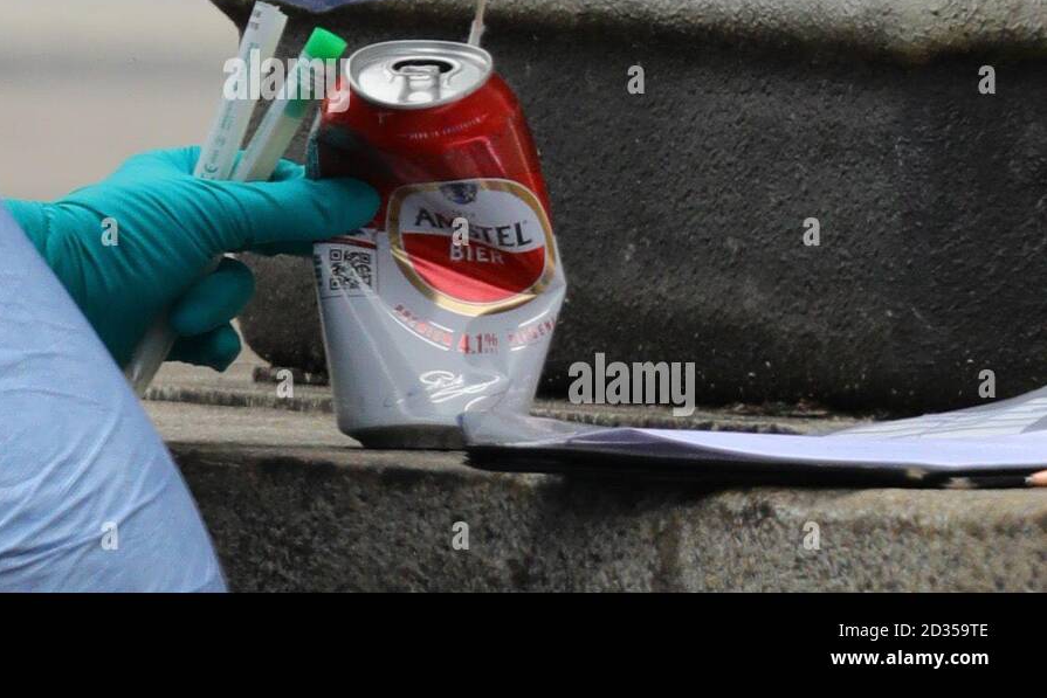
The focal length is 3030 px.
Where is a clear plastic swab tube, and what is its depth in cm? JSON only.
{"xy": [217, 163], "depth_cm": 111.5}
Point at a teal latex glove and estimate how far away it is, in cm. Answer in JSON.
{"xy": [179, 243], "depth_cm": 107.3}
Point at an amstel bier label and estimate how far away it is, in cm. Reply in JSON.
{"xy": [473, 243], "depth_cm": 105.8}
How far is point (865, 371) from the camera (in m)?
1.220
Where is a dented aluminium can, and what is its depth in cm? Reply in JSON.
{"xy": [433, 246], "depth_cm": 106.2}
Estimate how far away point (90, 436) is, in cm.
87.7
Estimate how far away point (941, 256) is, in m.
1.212
